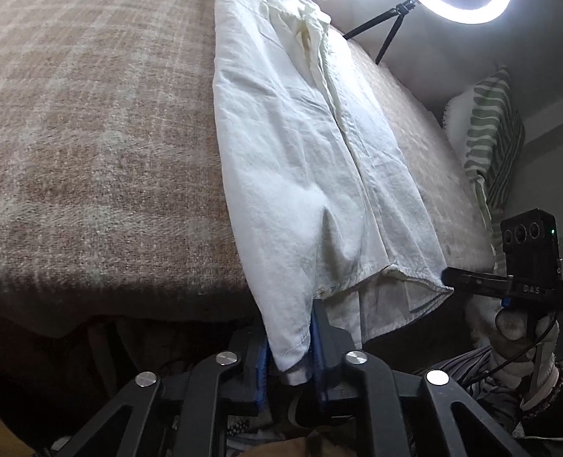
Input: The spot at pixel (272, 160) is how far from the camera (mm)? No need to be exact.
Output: 151 mm
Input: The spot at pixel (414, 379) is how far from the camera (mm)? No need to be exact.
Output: 64 mm
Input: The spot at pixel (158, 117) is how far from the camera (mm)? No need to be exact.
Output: 129 mm
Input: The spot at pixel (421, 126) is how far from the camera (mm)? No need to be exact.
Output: 525 mm
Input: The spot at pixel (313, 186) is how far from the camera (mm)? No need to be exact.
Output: 166 mm
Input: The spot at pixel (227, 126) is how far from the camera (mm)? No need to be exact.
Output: 134 mm
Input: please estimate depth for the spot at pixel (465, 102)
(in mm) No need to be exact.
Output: 721 mm
